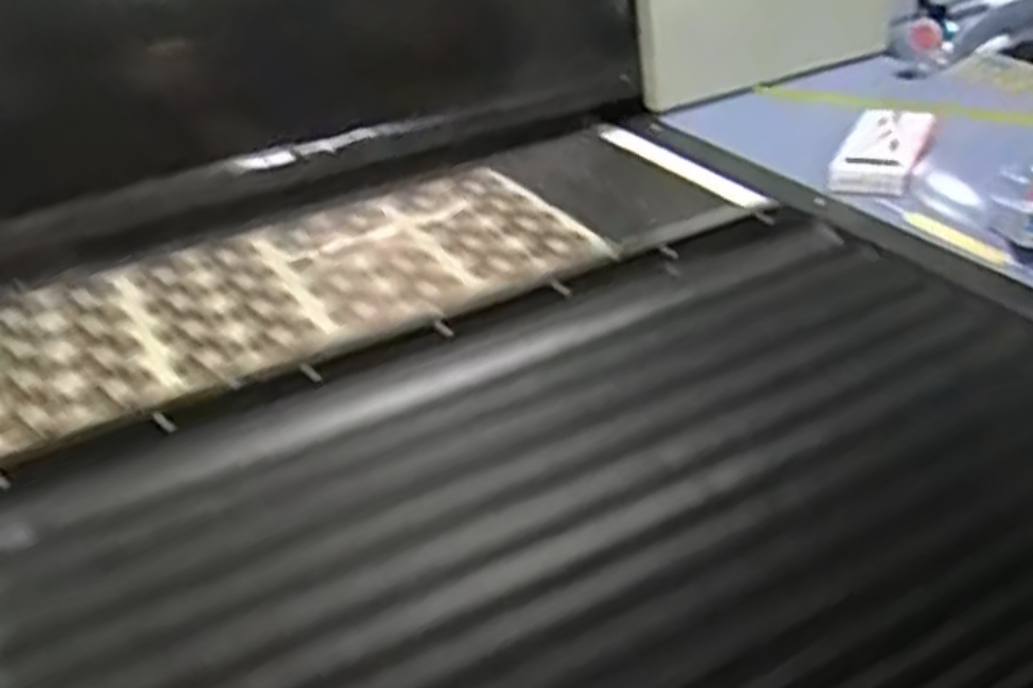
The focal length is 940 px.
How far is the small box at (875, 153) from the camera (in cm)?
91.9
